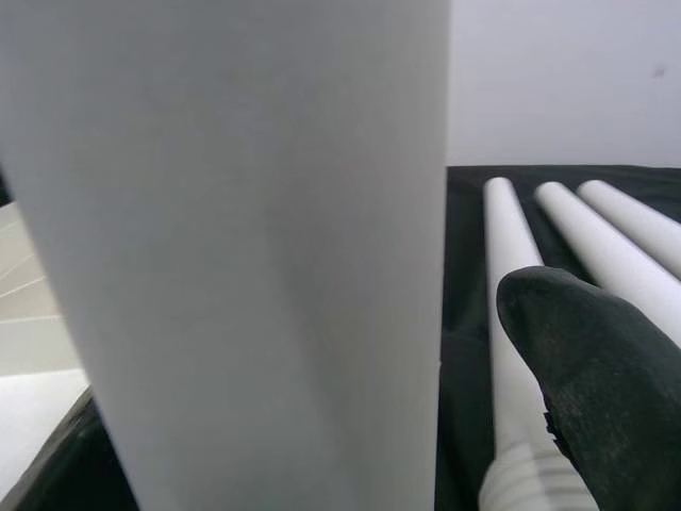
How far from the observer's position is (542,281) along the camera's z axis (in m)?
0.078

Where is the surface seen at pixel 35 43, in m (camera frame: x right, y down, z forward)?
(-0.037, -0.025, 0.053)

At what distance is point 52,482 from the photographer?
5.5 cm

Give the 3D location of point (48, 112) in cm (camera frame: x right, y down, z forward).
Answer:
(-3.8, -1.8, 5.5)

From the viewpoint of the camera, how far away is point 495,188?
448 millimetres

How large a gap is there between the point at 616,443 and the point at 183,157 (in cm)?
6.6

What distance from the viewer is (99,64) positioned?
0.052 metres

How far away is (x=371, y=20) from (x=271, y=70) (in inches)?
0.59

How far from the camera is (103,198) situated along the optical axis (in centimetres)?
5.6

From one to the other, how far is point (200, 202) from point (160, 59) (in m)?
0.016

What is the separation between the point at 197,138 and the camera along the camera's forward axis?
0.046 metres

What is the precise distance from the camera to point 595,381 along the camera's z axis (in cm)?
6.2

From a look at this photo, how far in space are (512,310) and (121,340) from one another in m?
0.070

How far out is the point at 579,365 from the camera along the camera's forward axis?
6.5 cm

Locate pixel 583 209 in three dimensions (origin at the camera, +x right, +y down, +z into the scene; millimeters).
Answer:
(226, -38, 398)

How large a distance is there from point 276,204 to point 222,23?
0.063 ft

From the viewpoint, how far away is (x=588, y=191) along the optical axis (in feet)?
1.425
